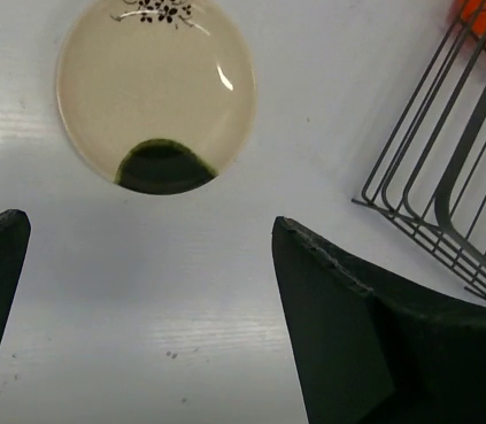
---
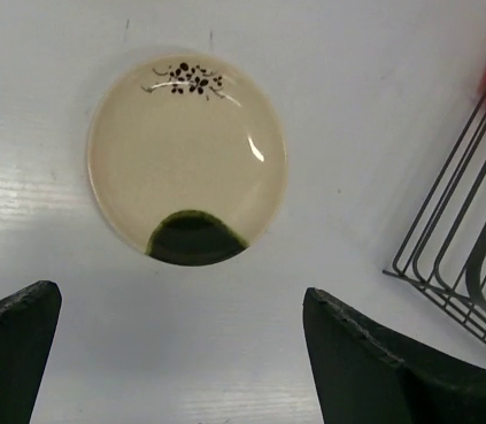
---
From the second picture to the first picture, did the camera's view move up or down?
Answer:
Down
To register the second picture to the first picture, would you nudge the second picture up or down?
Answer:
Up
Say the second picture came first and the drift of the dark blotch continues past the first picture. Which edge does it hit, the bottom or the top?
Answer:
The top
